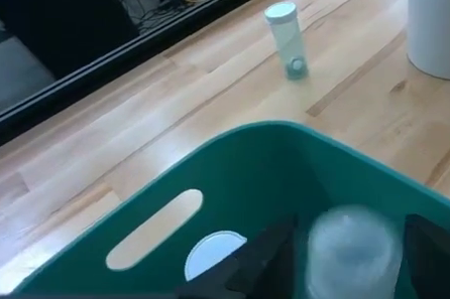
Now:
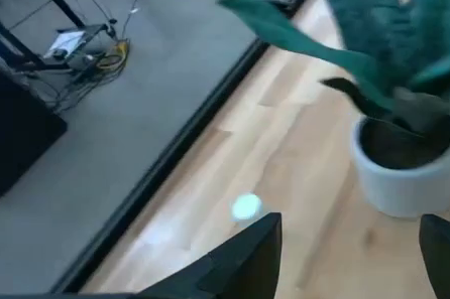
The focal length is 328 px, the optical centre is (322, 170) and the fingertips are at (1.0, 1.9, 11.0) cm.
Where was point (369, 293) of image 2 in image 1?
[382, 129]
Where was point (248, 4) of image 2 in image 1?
out of view
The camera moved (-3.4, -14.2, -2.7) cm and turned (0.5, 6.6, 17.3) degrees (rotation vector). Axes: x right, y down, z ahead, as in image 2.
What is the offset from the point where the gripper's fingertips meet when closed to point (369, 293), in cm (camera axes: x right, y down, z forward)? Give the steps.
In image 1: (382, 129)
Lens distortion: small
With the camera's turn undone = (382, 129) rotated by (-0.5, -6.6, -17.3) degrees = (330, 122)
Shift in y = 122 - 293 = -171 px
Pixels from centre = 122 - 170 = -48 px
Depth = (focal length · move down - pixels from centre · move ahead) / shift = (328 · (-14.2) - (-48) · (-2.7)) / (-171) = (-4657.6 - 129.6) / (-171) = -4787.2 / (-171) = 28.0 cm
Right of the camera = (x - centre x) · depth / focal length = (369 - 322) · 28.0 / 328 = 4.0 cm
Down from the camera = (y - centre y) · depth / focal length = (293 - 170) · 28.0 / 328 = 10.5 cm
Offset = (right, down, depth) - fingertips = (4.0, 10.5, 28.0) - (1.0, 1.9, 11.0) = (3.0, 8.6, 17.0) cm
Between the fingers? no
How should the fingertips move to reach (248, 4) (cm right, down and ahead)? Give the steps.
In image 1: out of view, so can't triangulate
Depth ≈ 17.1 cm
Right of the camera = (x - centre x) · depth / focal length = (248 - 322) · 17.1 / 328 = -3.9 cm
Down from the camera = (y - centre y) · depth / focal length = (4 - 170) · 17.1 / 328 = -8.7 cm
Offset = (right, down, depth) - fingertips = (-3.9, -8.7, 17.1) - (1.0, 1.9, 11.0) = (-4.9, -10.6, 6.1) cm
Between the fingers? no
